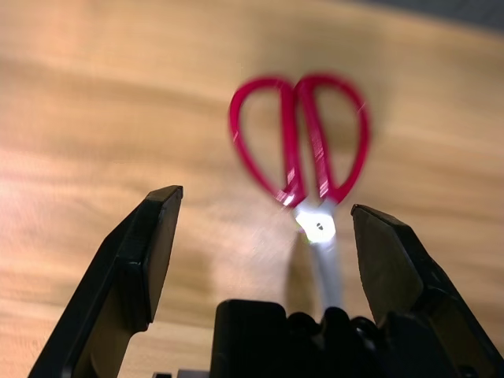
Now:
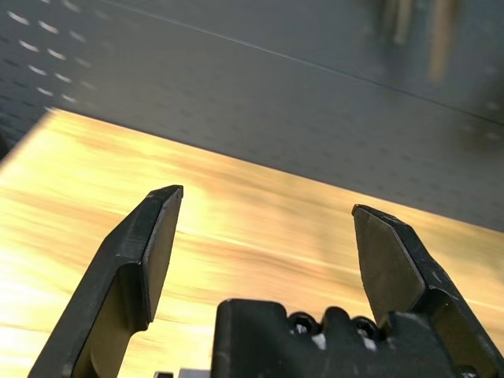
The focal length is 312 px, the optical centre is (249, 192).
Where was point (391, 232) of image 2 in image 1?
on the gripper
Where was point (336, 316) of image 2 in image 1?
on the gripper
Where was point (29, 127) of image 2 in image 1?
out of view
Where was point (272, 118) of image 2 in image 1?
out of view
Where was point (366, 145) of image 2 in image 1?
out of view
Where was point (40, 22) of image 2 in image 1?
out of view
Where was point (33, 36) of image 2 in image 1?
out of view
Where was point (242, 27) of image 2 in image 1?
out of view
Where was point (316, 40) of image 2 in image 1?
out of view
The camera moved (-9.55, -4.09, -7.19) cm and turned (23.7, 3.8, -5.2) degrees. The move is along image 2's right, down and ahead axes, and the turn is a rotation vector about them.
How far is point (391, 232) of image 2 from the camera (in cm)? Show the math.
Same point in image 1: it moves with the camera, so can't triangulate
Estimated depth: about 9.8 cm
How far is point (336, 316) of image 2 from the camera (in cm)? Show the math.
Same point in image 1: it moves with the camera, so can't triangulate
Estimated depth: about 6.9 cm
